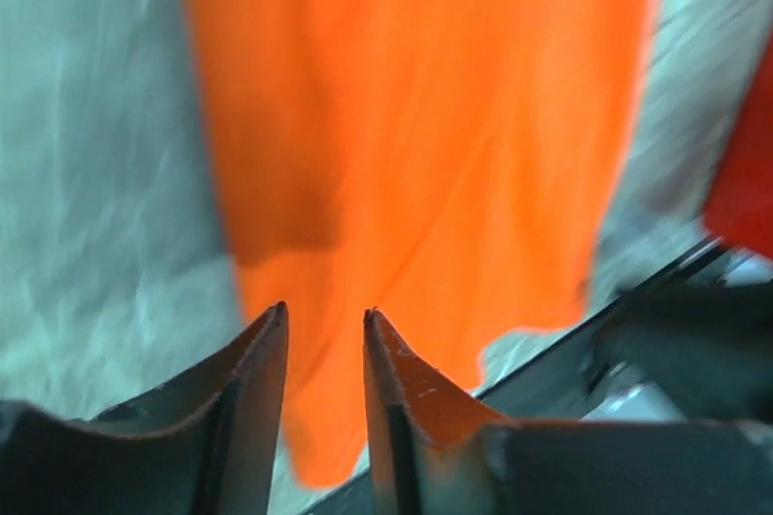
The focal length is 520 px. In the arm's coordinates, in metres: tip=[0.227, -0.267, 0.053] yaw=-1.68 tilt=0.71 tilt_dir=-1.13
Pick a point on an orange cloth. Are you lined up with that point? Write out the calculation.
Orange cloth: pixel (422, 97)
Where the gripper would land if lowered vertically: (262, 262)
Offset right in the picture ≈ 0.066 m
Offset up in the picture ≈ 0.046 m
Picture right, in the arm's axes = (cos(yaw), sin(yaw)) = (cos(-1.68), sin(-1.68)) = (-0.109, -0.994)
Picture up, in the arm's axes = (-sin(yaw), cos(yaw)) = (0.994, -0.109)
Move = offset right * picture right + offset up * picture up = 0.066 * (-0.109, -0.994) + 0.046 * (0.994, -0.109) = (0.039, -0.071) m
Goal = tip + move = (0.227, -0.267) + (0.039, -0.071) = (0.266, -0.338) m
Distance to move = sqrt(0.039^2 + (-0.071)^2) = 0.081 m
Lined up (within 0.02 m)? 0.081 >= 0.02, so no
